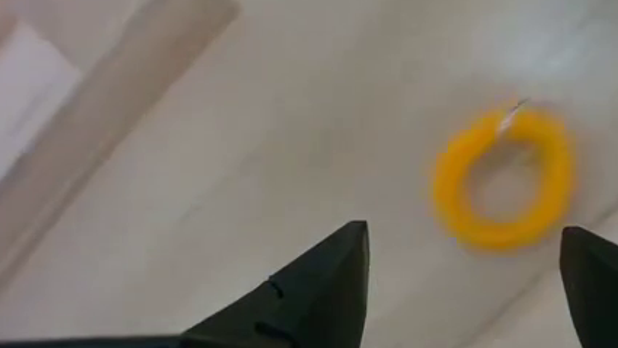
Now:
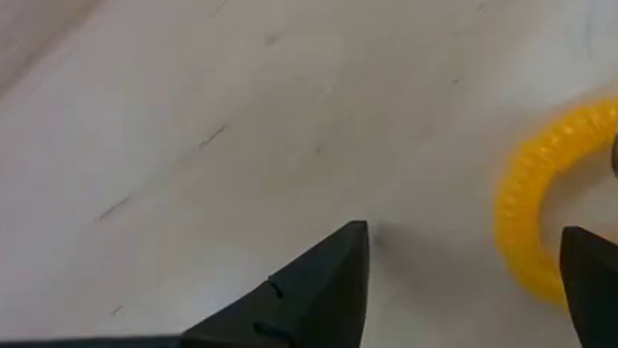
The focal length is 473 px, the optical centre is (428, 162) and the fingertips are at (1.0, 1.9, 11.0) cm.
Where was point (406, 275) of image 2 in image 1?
[381, 238]
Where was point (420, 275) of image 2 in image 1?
[390, 239]
